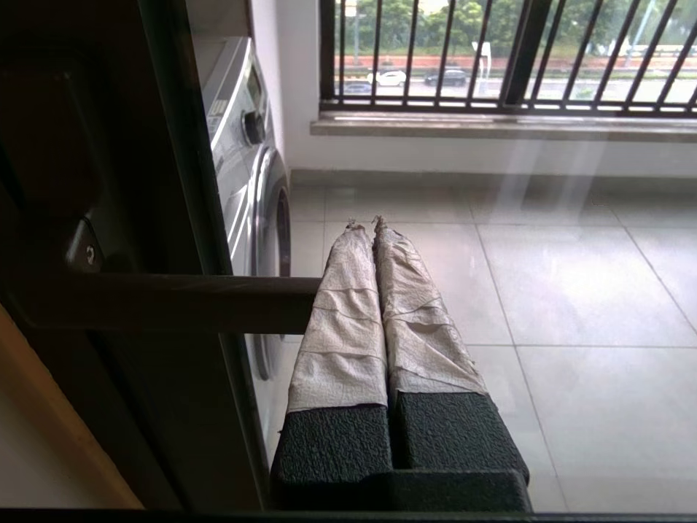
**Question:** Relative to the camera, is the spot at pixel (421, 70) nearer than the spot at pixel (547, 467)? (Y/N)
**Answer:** N

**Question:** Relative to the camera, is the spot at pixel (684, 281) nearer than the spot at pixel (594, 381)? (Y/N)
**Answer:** N

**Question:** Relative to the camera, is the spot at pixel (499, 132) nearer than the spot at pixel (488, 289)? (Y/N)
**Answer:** N

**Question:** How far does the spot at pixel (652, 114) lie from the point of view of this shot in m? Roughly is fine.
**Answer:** 2.1 meters

